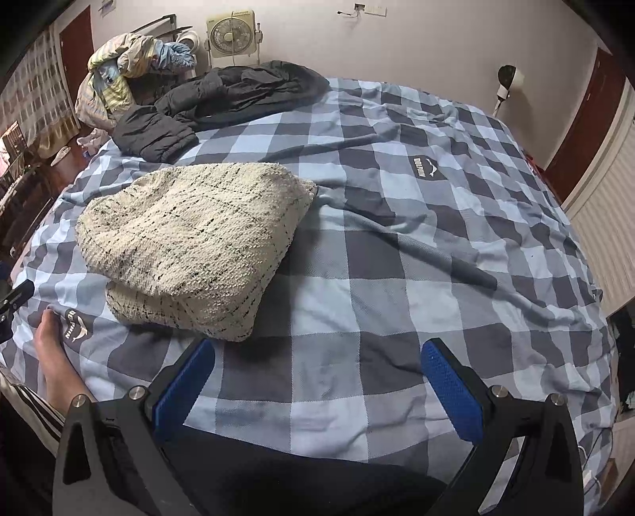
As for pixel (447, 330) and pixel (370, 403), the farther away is pixel (447, 330).
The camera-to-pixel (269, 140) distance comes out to 0.490 metres.
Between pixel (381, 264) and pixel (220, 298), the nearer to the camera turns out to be pixel (220, 298).
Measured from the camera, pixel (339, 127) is 0.547 metres away.
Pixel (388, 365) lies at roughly 0.265 metres from the camera.
